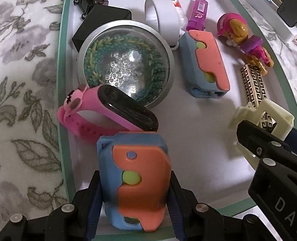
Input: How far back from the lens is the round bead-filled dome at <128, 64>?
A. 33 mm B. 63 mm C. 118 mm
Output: C. 118 mm
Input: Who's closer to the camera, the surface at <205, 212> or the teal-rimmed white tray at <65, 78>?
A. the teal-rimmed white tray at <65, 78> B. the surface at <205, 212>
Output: B. the surface at <205, 212>
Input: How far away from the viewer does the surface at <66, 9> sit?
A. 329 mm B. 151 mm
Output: B. 151 mm
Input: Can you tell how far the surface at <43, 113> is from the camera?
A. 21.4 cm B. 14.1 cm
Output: B. 14.1 cm
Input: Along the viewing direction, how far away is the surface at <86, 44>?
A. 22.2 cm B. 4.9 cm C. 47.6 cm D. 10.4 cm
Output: D. 10.4 cm
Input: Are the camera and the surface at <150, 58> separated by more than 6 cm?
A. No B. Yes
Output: B. Yes
